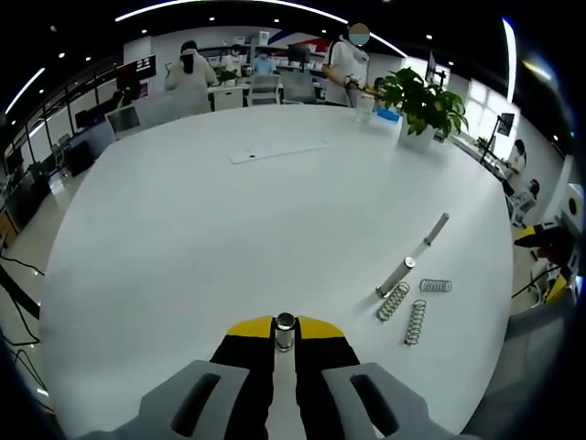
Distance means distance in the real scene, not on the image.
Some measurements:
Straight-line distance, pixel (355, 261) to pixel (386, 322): 8.0 cm.
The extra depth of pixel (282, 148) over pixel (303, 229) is 18.0 cm.
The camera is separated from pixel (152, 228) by 22.6 cm.
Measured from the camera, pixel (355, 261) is 21.6 cm away.
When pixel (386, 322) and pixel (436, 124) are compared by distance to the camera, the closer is pixel (386, 322).
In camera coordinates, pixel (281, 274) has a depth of 19.8 cm.
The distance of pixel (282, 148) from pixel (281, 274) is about 32.6 cm.
